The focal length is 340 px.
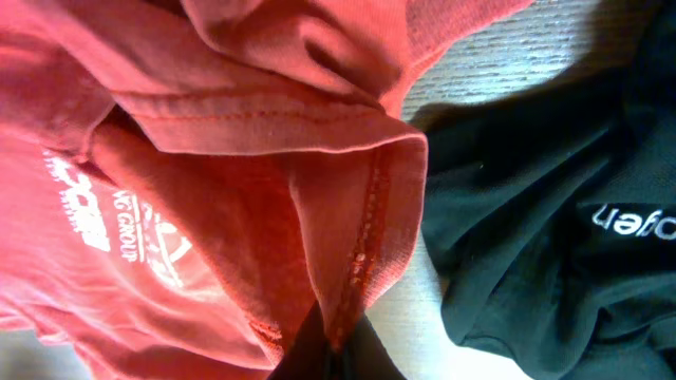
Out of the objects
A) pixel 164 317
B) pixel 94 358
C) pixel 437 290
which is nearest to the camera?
pixel 437 290

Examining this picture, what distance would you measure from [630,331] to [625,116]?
14.6 centimetres

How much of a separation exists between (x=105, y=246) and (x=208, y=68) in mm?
154

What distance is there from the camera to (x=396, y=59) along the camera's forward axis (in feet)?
0.325

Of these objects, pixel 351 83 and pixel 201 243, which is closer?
pixel 351 83

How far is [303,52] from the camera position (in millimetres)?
89

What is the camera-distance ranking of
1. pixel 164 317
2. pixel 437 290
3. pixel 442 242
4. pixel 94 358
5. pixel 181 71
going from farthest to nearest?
pixel 94 358 → pixel 164 317 → pixel 437 290 → pixel 442 242 → pixel 181 71

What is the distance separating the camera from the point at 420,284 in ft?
0.642

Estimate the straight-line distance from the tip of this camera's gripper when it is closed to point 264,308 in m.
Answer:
0.048

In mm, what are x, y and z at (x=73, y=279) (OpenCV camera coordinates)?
(-166, 57, 215)

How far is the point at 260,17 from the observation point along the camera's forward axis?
8.9 cm

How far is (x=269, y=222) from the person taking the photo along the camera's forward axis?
13.6 centimetres

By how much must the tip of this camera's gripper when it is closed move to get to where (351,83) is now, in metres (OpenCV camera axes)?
(0.005, -0.064, 0.001)

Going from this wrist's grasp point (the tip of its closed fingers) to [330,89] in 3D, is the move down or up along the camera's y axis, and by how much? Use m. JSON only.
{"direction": "up", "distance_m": 0.062}

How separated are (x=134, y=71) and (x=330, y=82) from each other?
0.055 metres

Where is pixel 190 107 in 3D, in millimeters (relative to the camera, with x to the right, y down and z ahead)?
(-41, -23, 97)

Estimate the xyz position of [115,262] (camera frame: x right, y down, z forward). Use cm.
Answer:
(-13.0, 4.4, 20.2)

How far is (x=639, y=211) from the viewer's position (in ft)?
0.402

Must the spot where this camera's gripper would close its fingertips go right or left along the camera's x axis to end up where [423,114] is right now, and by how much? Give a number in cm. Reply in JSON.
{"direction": "right", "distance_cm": 3.3}

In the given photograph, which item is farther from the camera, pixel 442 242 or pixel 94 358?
pixel 94 358

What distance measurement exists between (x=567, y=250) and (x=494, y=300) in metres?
0.040

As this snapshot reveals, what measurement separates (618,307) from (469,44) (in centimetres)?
16.5

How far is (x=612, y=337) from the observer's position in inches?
7.31

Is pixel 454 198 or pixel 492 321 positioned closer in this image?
pixel 454 198

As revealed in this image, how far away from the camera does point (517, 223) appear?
0.420 ft

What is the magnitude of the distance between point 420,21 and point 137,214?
15.6 cm

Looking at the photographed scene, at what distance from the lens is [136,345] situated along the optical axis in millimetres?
249
